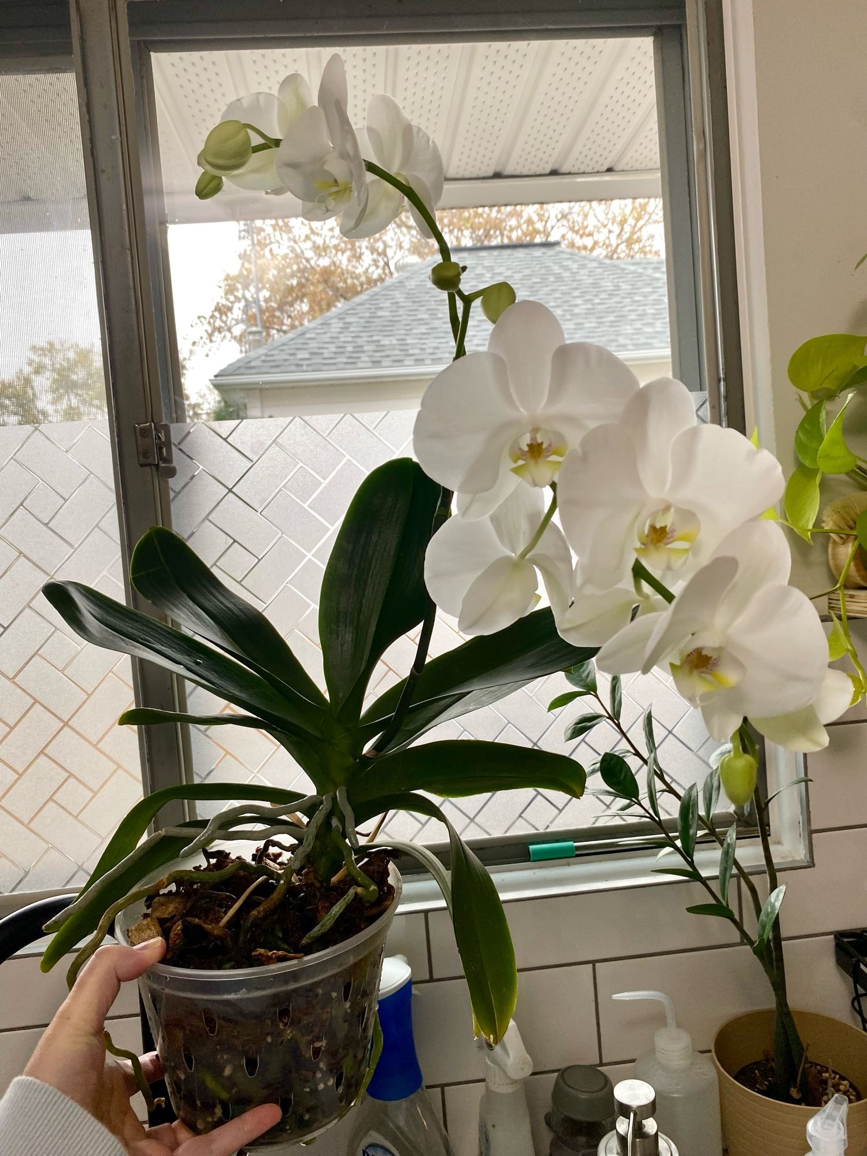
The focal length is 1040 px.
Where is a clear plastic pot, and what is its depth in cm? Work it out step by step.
Location: (266, 1031)
Endpoints: (159, 1052), (374, 1010)
Size in pixels = sqrt((374 - 159)**2 + (1052 - 1010)**2) = 219 px
Actual size ~ 11.1 cm
Distance = focal length * actual size / size in pixels = 1040 * 11.1 / 219 = 52.7 cm
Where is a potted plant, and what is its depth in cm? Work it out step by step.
Location: (310, 849)
Endpoints: (269, 1141), (334, 56)
Size in pixels = sqrt((334 - 269)**2 + (1141 - 56)**2) = 1087 px
Actual size ~ 59.1 cm
Distance = focal length * actual size / size in pixels = 1040 * 59.1 / 1087 = 56.5 cm
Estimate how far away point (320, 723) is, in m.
0.599
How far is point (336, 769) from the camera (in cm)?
60.3
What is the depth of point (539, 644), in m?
0.576
